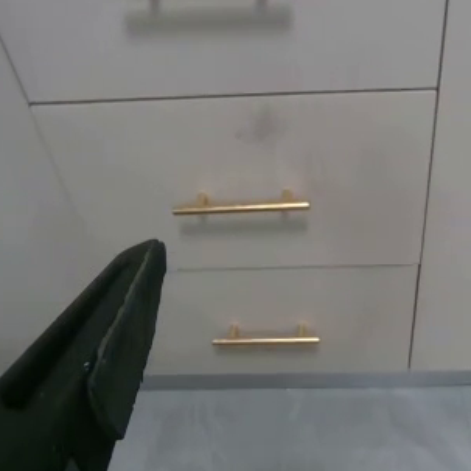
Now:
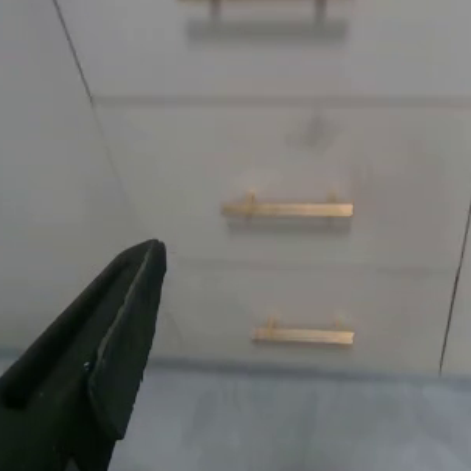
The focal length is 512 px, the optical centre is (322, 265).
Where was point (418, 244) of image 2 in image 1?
[378, 240]
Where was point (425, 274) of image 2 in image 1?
[387, 270]
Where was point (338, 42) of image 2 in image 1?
[281, 33]
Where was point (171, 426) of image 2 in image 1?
[136, 447]
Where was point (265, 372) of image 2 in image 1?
[232, 384]
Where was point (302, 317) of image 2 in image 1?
[266, 324]
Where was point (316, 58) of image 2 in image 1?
[260, 50]
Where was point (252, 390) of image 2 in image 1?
[220, 404]
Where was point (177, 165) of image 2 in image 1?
[126, 169]
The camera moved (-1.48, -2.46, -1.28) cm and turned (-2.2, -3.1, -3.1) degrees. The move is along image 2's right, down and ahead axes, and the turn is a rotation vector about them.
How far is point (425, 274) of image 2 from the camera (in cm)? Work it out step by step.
In image 1: (387, 270)
Lens distortion: small
Corrected for the turn = (387, 270) rotated by (2.2, 3.1, 3.1) degrees = (416, 255)
Shift in y = 255 - 274 = -19 px
Pixels from centre = 255 - 265 = -10 px
Depth = (focal length · move down - pixels from centre · move ahead) / shift = (512 · (-2.46) - (-10) · (-1.28)) / (-19) = (-1259.52 - 12.8) / (-19) = -1272.32 / (-19) = 67.0 cm
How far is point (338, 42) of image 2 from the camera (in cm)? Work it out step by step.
In image 1: (281, 33)
Lens distortion: small
Corrected for the turn = (281, 33) rotated by (2.2, 3.1, 3.1) degrees = (322, 8)
Shift in y = 8 - 42 = -34 px
Pixels from centre = 8 - 265 = -257 px
Depth = (focal length · move down - pixels from centre · move ahead) / shift = (512 · (-2.46) - (-257) · (-1.28)) / (-34) = (-1259.52 - 328.96) / (-34) = -1588.48 / (-34) = 46.7 cm
